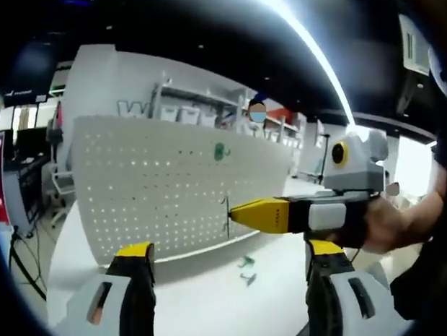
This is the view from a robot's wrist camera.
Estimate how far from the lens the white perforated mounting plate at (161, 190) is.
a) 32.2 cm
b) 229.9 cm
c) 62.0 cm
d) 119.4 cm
a) 32.2 cm
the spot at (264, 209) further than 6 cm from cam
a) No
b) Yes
b) Yes
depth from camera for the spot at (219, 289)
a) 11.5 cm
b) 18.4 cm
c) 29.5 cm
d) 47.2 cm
c) 29.5 cm
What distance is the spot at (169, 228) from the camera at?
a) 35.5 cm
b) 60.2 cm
a) 35.5 cm
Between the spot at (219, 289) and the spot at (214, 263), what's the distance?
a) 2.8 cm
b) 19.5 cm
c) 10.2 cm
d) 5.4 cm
c) 10.2 cm
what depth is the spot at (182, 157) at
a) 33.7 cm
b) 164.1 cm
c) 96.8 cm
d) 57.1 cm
a) 33.7 cm
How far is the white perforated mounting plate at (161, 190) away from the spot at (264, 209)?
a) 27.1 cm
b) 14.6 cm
a) 27.1 cm
